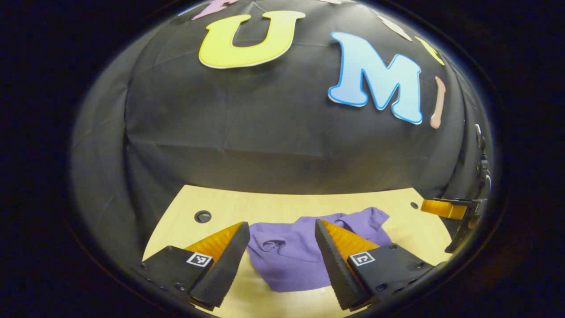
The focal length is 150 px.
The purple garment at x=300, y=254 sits 26.7cm from the camera.
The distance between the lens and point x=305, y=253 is 27.1cm.
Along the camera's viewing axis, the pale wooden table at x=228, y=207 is 39.8cm out.
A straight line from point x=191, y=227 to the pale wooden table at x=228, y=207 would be 14.2cm long.
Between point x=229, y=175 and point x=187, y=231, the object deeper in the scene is point x=229, y=175.
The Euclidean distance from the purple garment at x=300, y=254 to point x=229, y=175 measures 35.6cm.
